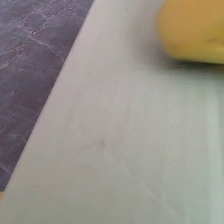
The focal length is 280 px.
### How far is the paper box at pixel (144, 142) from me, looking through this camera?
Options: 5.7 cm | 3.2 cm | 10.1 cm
5.7 cm

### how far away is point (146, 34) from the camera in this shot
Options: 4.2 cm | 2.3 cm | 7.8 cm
7.8 cm

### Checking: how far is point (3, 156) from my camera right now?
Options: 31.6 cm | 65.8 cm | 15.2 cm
15.2 cm

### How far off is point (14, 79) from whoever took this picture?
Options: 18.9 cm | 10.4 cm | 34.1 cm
18.9 cm

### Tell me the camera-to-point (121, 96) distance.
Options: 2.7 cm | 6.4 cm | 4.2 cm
6.4 cm

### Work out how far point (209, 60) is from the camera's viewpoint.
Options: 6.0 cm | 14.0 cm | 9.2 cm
6.0 cm

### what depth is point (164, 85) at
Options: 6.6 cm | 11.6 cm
6.6 cm

